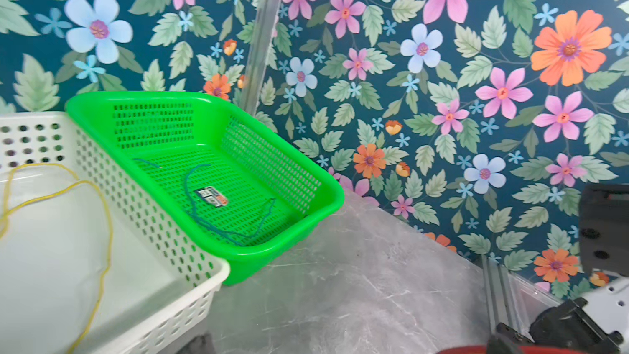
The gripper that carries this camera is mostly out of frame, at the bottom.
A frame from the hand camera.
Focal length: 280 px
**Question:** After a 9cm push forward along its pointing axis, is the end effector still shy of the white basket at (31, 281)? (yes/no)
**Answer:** yes

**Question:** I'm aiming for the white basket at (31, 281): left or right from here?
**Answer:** left

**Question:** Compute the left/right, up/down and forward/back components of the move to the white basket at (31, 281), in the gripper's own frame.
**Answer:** left by 33.4cm, then down by 12.1cm, then forward by 15.6cm

